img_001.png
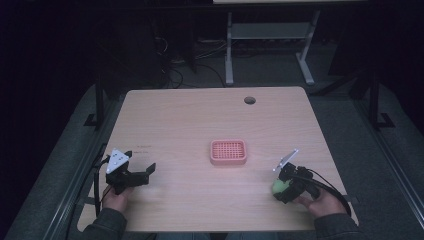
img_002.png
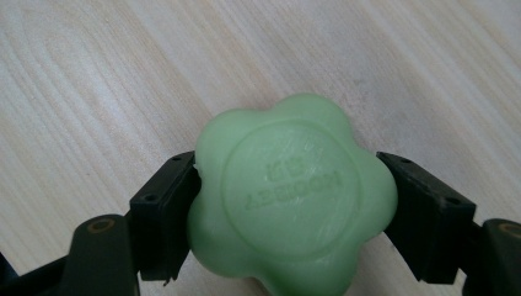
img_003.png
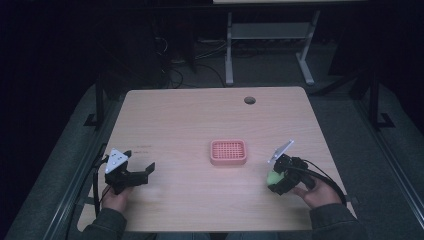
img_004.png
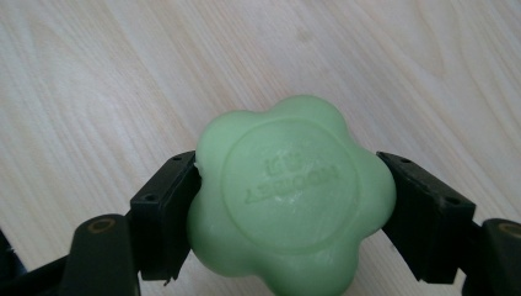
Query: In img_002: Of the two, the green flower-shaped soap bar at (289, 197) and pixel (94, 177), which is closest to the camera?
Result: green flower-shaped soap bar at (289, 197)
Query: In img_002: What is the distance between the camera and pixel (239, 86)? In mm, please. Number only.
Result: 115
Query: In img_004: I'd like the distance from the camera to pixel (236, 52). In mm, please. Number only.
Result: 144
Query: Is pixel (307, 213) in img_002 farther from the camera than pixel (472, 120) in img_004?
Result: No.
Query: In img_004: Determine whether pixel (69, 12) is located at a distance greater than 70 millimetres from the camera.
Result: Yes.
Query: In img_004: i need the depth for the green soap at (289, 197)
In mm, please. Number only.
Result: 69
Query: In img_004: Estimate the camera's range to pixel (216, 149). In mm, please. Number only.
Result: 77
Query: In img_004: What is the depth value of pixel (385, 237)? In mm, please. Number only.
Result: 142
